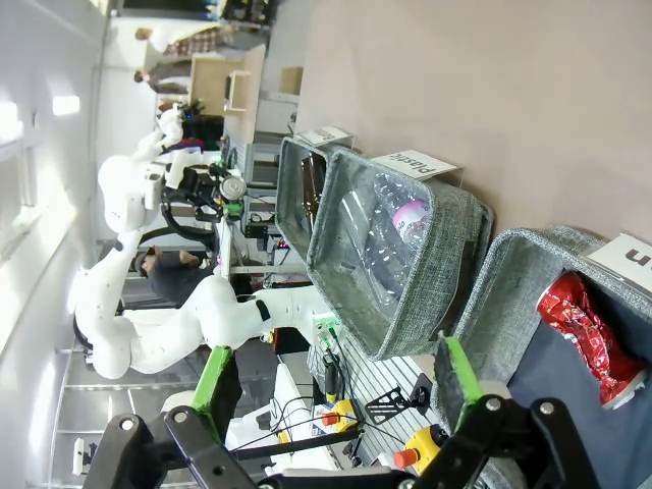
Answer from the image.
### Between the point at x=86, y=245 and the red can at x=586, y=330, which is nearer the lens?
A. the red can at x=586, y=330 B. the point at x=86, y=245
A. the red can at x=586, y=330

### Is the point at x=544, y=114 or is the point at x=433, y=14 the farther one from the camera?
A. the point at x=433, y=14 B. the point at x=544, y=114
A. the point at x=433, y=14

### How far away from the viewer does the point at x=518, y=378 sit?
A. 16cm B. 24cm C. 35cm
C. 35cm

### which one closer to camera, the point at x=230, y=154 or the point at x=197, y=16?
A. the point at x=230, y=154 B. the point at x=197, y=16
A. the point at x=230, y=154

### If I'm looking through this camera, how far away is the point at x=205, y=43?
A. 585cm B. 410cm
B. 410cm

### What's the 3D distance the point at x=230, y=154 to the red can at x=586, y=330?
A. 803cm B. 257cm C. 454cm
B. 257cm

